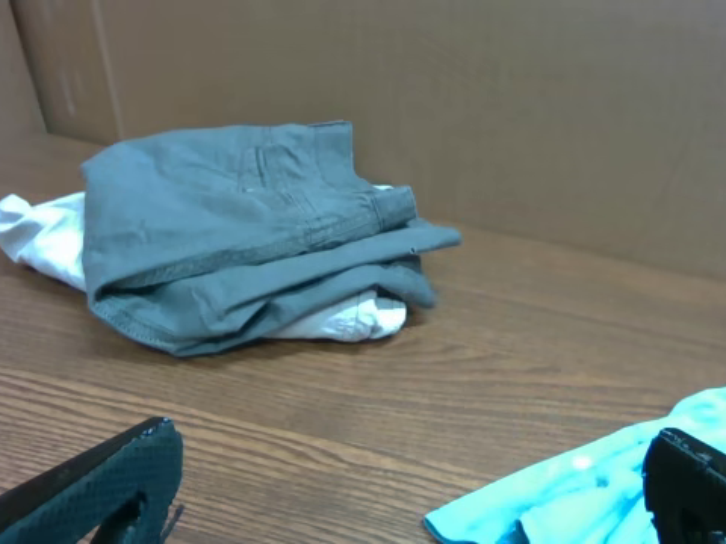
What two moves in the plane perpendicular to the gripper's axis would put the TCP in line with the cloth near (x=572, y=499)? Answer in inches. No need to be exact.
Go 3 inches right and 7 inches down.
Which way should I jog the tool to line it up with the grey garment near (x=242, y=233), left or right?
Left, as far as I can tell.
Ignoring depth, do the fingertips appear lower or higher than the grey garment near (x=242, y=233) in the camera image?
The fingertips are lower in the camera image.
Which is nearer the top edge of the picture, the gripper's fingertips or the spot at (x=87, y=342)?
The spot at (x=87, y=342) is closer to the top edge than the gripper's fingertips.
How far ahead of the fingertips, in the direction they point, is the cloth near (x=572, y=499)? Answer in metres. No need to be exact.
Looks like 0.12 metres.
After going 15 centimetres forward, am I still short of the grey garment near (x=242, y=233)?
Yes
